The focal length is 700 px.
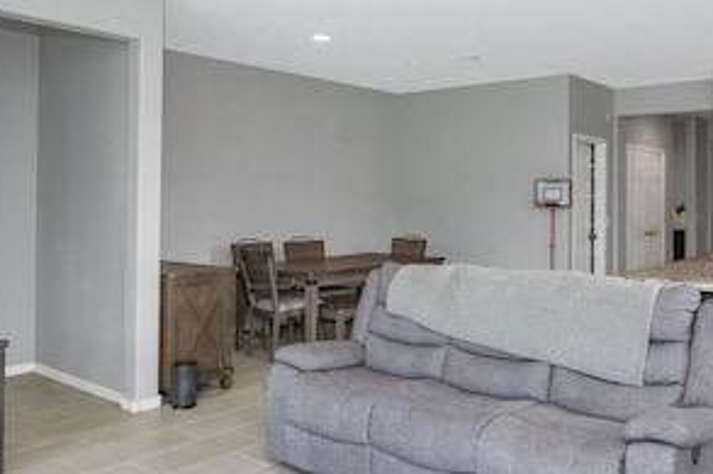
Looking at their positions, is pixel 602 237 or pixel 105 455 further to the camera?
pixel 602 237

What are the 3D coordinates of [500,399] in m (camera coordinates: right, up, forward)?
(0.67, -0.74, 3.19)

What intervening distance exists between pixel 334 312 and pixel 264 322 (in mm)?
864

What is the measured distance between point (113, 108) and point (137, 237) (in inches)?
34.5

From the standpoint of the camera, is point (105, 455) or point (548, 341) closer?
point (548, 341)

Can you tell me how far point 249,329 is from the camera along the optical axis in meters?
6.26

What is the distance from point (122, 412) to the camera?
4.73 m

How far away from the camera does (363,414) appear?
3.23 metres

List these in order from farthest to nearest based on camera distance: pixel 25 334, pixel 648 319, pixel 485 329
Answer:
pixel 25 334 > pixel 485 329 > pixel 648 319

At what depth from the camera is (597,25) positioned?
495 cm

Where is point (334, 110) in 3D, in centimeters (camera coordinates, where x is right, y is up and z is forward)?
(-20, 141, 766)

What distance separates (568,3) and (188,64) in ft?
11.4

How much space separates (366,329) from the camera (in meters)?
3.93

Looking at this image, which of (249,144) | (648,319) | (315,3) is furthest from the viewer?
(249,144)

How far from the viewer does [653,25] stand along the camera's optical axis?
16.0 ft

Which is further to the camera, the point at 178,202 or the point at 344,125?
the point at 344,125

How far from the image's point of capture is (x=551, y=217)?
6970 millimetres

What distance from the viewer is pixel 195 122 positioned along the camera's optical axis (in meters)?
6.47

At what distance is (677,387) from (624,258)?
5.37m

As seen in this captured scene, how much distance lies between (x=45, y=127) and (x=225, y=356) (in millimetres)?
2210

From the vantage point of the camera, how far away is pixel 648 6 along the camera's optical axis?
173 inches

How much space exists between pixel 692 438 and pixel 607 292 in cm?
83

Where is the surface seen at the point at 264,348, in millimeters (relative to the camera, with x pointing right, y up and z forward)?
(-780, -981, 6513)
